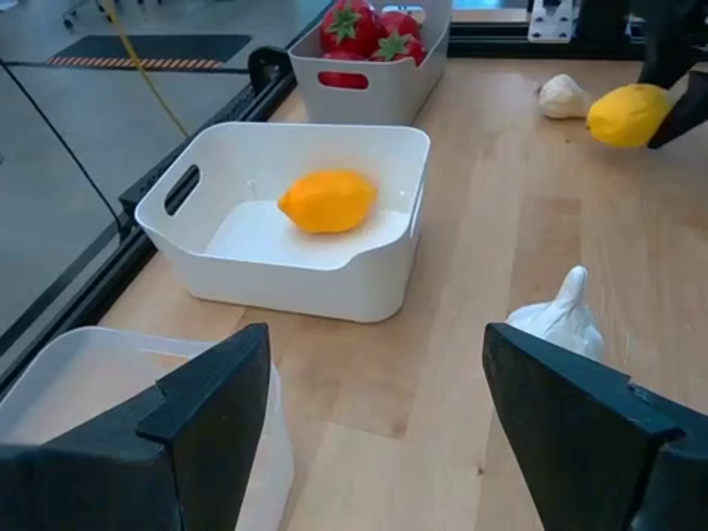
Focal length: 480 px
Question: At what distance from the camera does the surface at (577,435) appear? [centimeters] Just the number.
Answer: 7.7

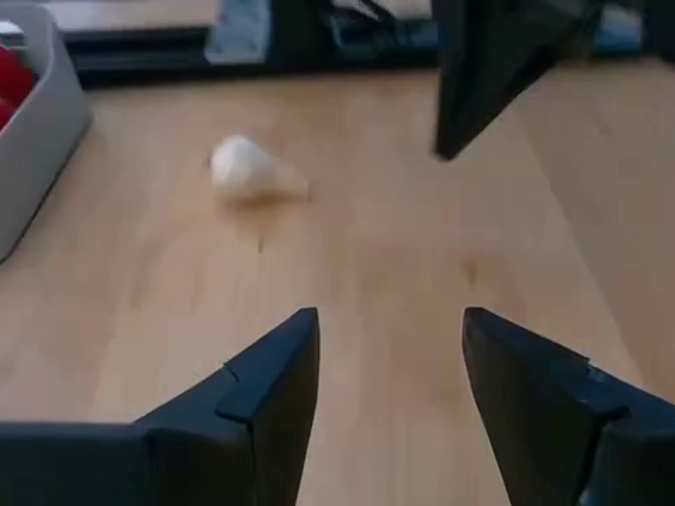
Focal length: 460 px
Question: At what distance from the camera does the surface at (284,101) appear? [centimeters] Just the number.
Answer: 39.4

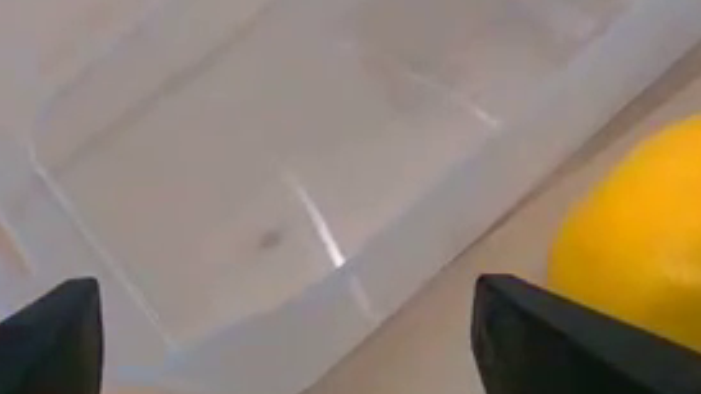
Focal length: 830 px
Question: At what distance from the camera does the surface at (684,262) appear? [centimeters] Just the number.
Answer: 15.9

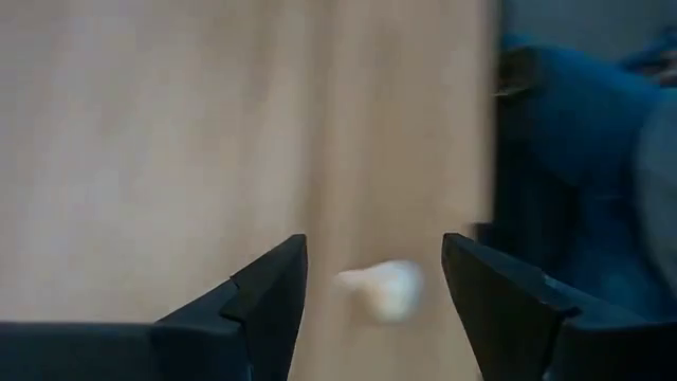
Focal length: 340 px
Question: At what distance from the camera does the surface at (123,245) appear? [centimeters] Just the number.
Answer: 24.7

